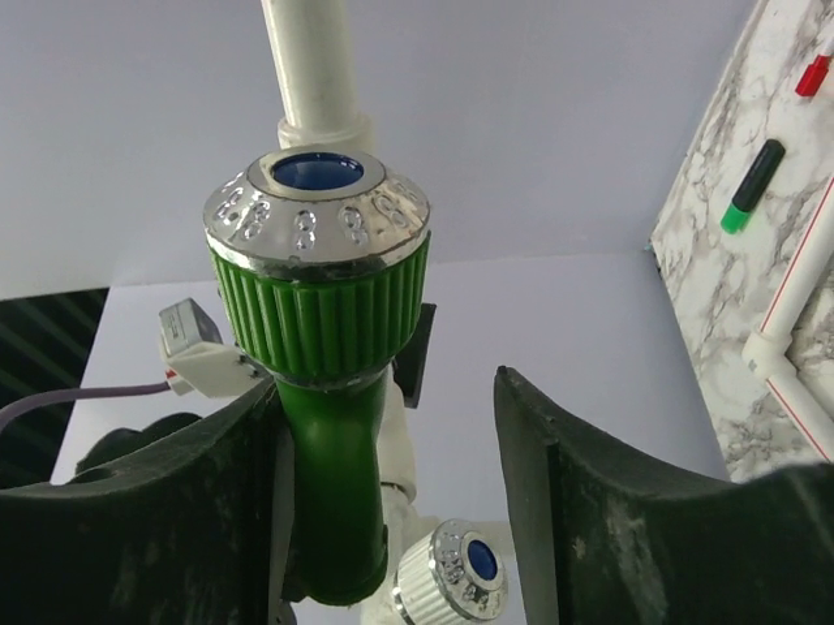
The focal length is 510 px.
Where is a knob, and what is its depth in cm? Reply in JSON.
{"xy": [450, 582], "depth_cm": 18.0}
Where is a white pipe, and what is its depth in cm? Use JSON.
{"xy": [308, 29], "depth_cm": 15.1}
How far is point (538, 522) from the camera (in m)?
0.092
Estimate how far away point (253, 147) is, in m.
0.661
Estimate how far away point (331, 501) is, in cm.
11.0
